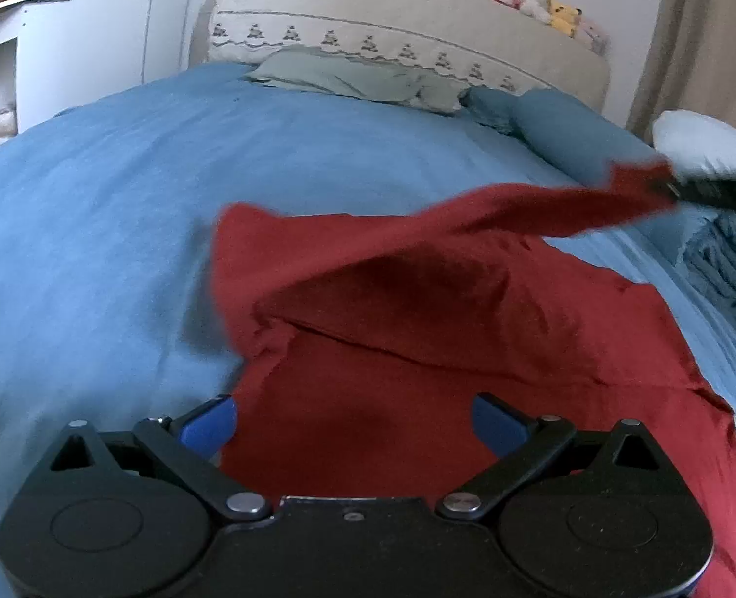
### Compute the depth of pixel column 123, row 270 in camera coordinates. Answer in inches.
7.8 in

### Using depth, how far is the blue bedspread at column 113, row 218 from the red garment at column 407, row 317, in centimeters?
24.4 cm

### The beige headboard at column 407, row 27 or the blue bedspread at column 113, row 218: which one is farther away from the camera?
The beige headboard

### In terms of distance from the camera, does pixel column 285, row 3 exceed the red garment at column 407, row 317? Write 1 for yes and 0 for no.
1

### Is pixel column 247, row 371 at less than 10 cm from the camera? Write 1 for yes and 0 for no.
0

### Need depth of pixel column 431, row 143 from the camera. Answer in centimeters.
64.9 cm

